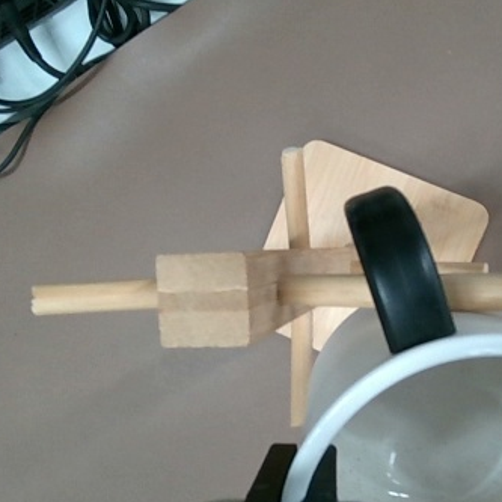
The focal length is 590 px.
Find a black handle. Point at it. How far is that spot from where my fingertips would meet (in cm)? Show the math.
Where the fingertips would meet: at (298, 498), depth ~ 16.4 cm
Black handle: at (406, 285), depth ~ 13.0 cm
Forward = object depth - fingertip depth = 13.0 - 16.4 = -3.4 cm
Right of the fingertips ~ 2.6 cm
Down from the fingertips ~ -6.1 cm
Distance = sqrt(forward**2 + right**2 + down**2) = sqrt((-3.4)**2 + 2.6**2 + (-6.1)**2) = 7.5 cm
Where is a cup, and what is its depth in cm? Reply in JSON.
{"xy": [475, 422], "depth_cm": 21.3}
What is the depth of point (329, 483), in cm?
13.8
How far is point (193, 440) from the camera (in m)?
0.53
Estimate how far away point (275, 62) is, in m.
0.49
